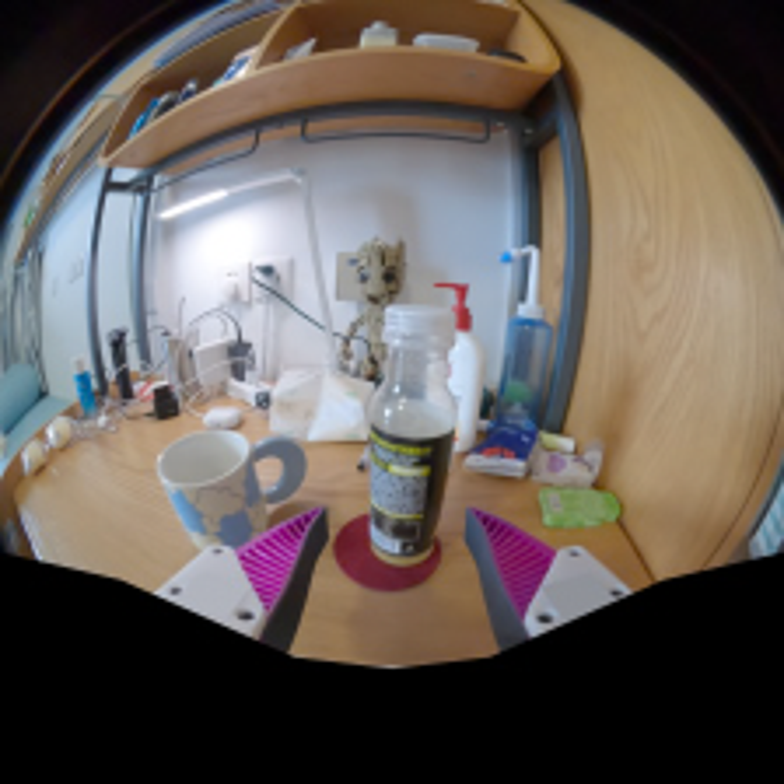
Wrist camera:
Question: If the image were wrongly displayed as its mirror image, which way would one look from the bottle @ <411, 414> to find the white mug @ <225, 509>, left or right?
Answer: right

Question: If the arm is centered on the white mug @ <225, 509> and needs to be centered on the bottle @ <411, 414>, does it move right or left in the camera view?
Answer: right

